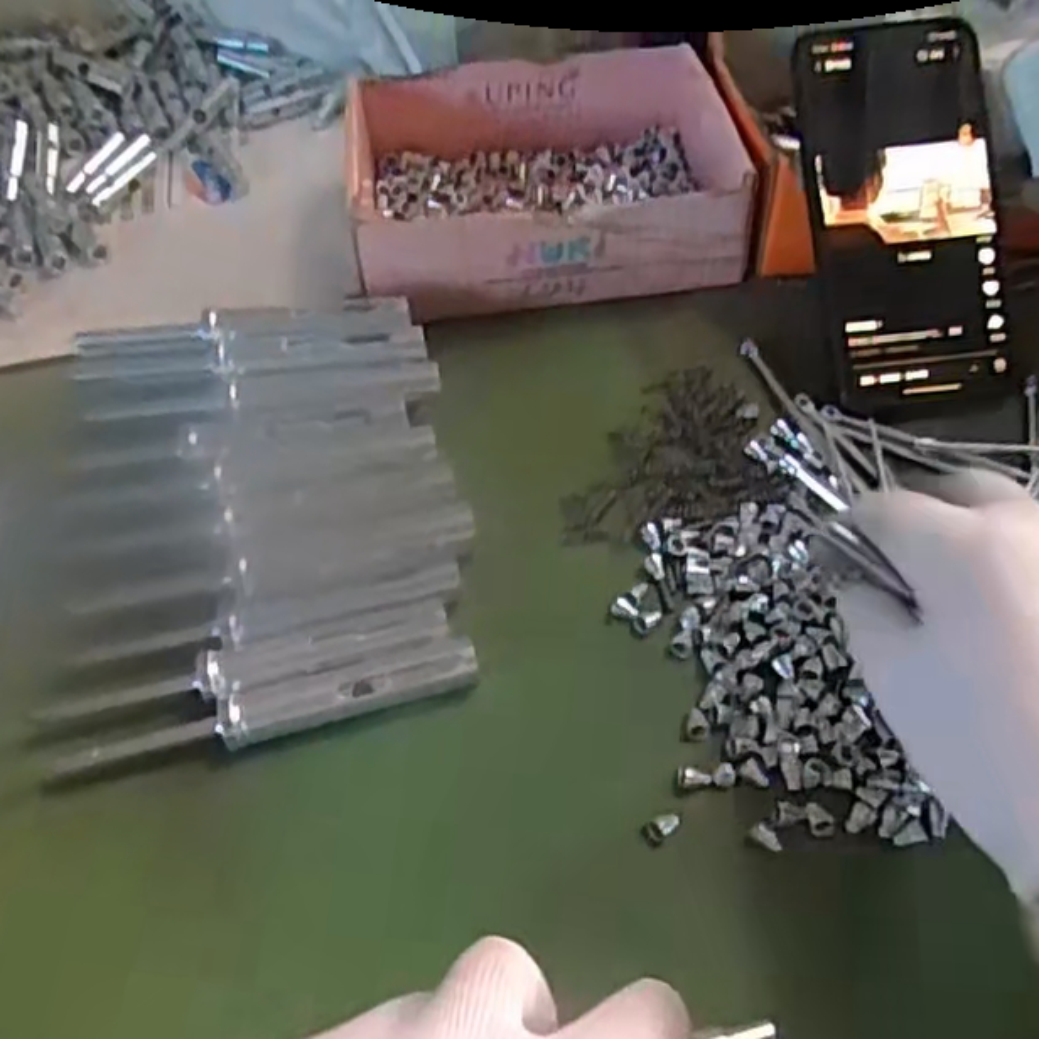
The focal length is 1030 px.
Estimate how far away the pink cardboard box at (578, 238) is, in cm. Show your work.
Edges: (347, 203), (750, 158)
Real span across the view ≈ 19.4 cm
Span in pixels = sqrt((750 - 347)^2 + (203 - 158)^2) = 406 px
Distance = focal length * real span / span in pixels = 1030 * 19.4 / 406 = 49.2 cm
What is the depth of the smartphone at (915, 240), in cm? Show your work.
Edges: (875, 24), (922, 408)
Real span across the view ≈ 16.0 cm
Span in pixels = sqrt((922 - 875)^2 + (408 - 24)^2) = 387 px
Distance = focal length * real span / span in pixels = 1030 * 16.0 / 387 = 42.6 cm
